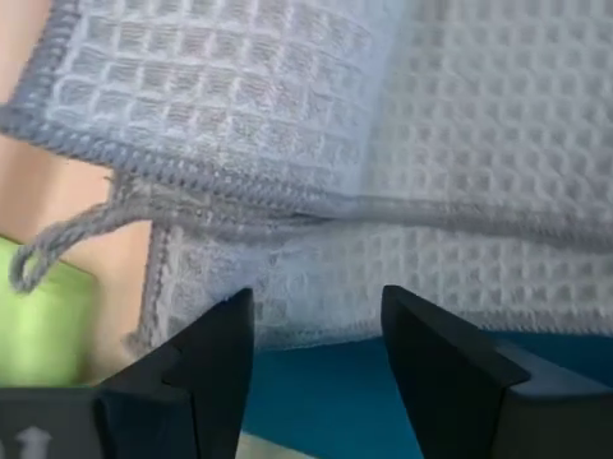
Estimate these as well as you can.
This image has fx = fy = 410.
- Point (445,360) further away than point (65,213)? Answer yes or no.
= no
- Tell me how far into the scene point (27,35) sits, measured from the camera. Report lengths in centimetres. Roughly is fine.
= 17
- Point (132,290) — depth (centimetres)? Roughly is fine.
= 17
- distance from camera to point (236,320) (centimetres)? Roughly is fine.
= 9
